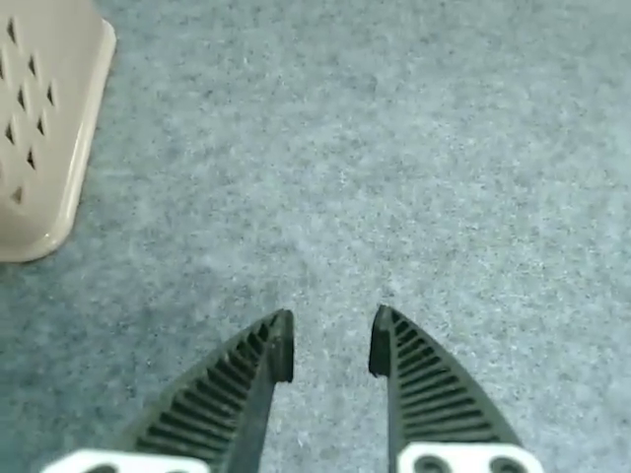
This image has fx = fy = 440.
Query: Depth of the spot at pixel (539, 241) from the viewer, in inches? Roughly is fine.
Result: About 9 inches from the camera.
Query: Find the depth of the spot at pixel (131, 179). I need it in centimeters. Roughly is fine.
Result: 21 centimeters.
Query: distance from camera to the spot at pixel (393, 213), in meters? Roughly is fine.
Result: Depth: 0.22 meters.
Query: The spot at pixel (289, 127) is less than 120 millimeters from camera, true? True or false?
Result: false
